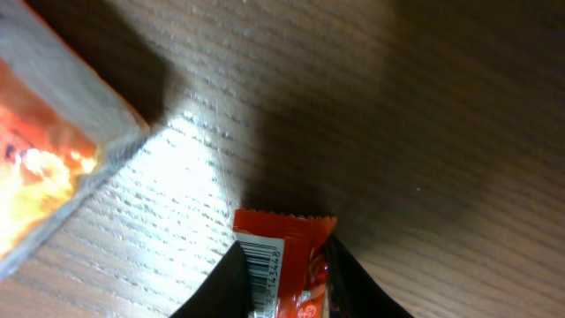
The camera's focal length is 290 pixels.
Prompt: Per the end effector's camera, does it need to go up or down to point at the red packet seen at 281,239?
Response: Up.

